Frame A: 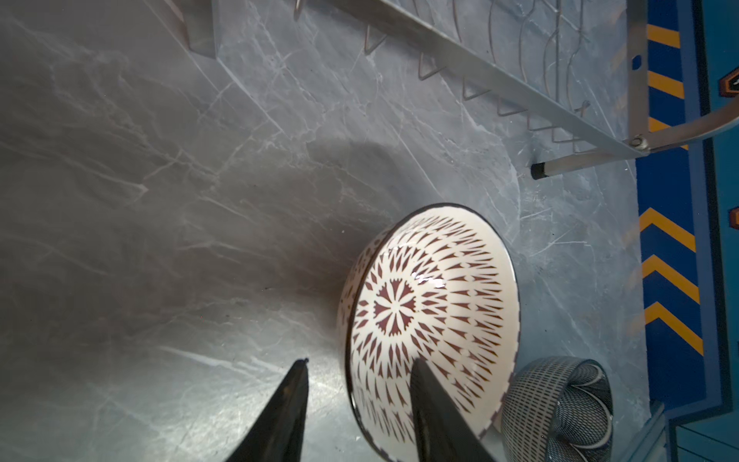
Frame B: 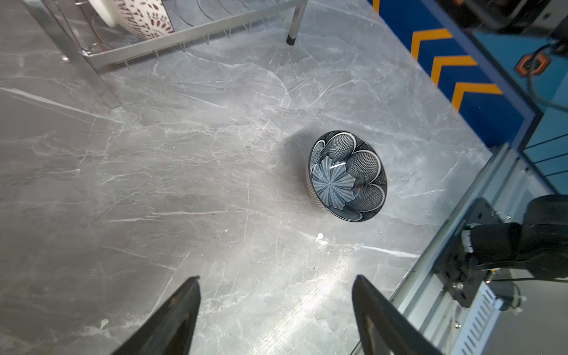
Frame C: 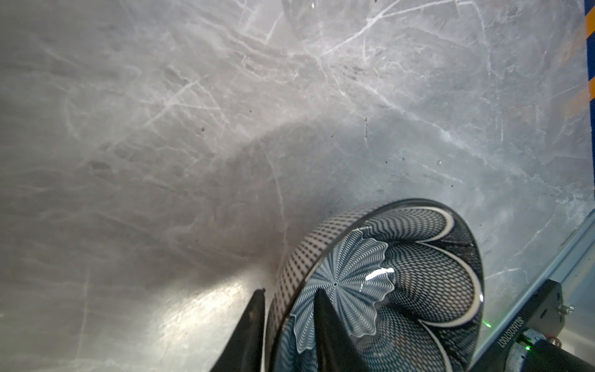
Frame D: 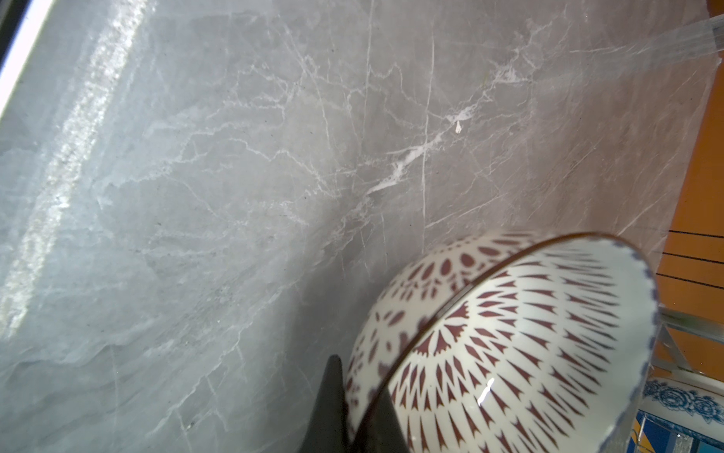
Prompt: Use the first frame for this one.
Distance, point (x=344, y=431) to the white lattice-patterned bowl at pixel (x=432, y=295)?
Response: 3.8 in

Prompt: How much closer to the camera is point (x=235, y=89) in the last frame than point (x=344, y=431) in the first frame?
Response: 1.6 in

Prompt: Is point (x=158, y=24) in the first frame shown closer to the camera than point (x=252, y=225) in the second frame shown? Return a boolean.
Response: True

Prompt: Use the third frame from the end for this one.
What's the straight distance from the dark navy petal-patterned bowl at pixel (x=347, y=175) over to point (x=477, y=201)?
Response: 11.6 in

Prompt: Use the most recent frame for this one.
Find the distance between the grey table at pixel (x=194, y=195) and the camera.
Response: 4.6 in

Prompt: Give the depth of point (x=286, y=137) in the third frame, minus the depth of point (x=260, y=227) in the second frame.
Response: -5.4 in

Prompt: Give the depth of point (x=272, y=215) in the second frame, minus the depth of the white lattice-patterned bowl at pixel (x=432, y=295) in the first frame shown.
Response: 3.9 in

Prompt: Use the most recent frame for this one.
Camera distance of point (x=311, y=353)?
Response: 6.2 in

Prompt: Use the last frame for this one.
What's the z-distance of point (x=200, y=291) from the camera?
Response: 4.9 in

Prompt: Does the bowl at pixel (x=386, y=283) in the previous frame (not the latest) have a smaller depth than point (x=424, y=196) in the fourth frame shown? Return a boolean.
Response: True

